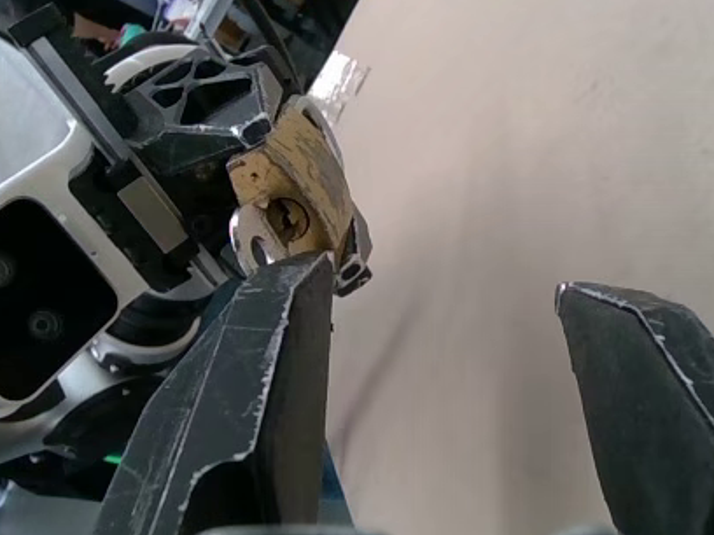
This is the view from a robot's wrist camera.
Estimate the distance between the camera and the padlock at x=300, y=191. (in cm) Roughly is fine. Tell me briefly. 14 centimeters, roughly.
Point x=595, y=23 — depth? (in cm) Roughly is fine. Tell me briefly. I'd say 30 centimeters.
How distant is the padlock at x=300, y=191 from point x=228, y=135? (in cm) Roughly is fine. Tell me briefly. 2 centimeters
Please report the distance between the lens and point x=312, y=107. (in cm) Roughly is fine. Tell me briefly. The camera is 17 centimeters from point x=312, y=107.
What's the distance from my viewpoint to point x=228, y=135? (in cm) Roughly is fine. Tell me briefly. Around 15 centimeters.
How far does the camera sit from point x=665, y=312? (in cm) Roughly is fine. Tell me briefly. Roughly 8 centimeters from the viewpoint.
